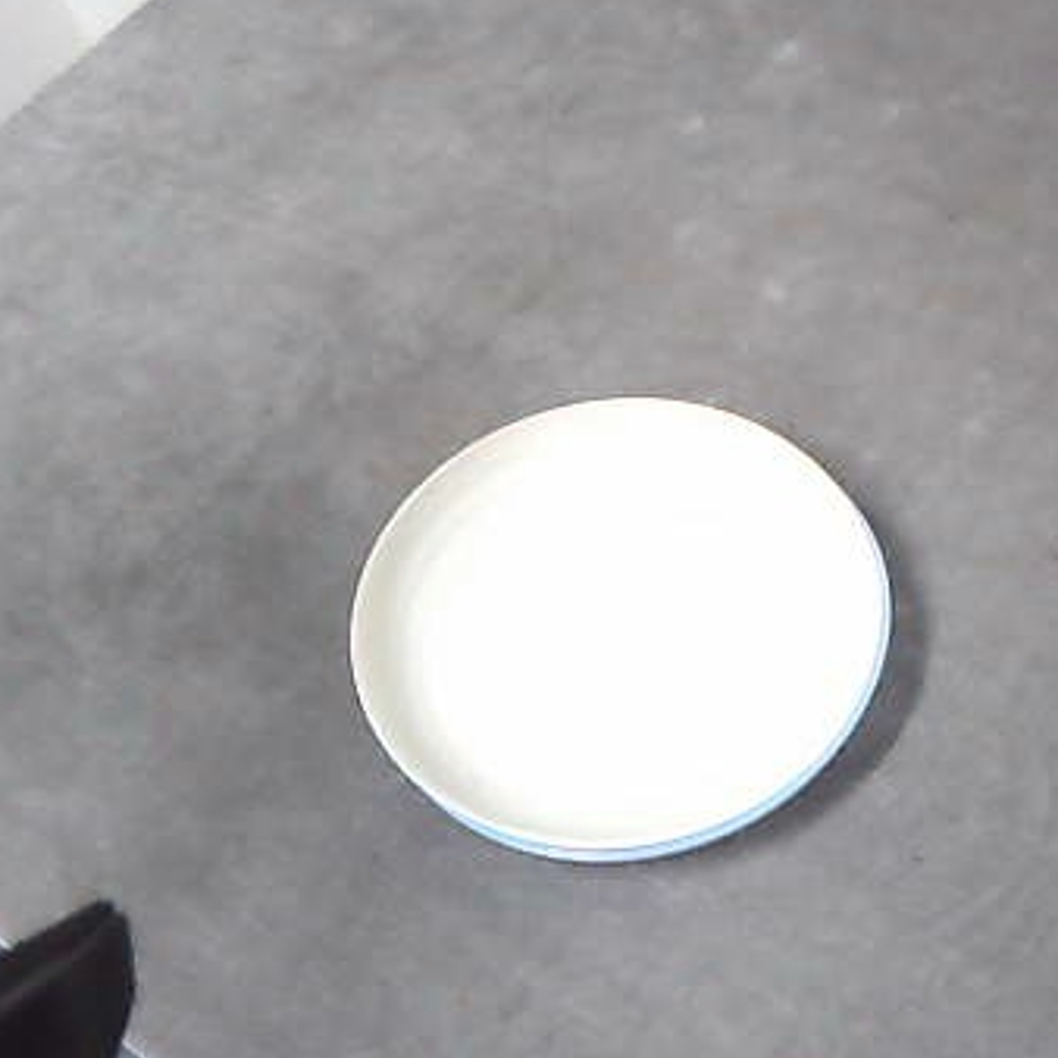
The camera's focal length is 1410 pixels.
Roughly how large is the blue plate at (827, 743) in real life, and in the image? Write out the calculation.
Real size: about 20.0 cm
Edge pixels: (442, 806), (801, 447)
Size in the image = sqrt((801 - 442)^2 + (806 - 447)^2) = 508 px
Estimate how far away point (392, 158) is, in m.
0.770
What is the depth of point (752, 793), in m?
0.496
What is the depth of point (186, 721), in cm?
58.2
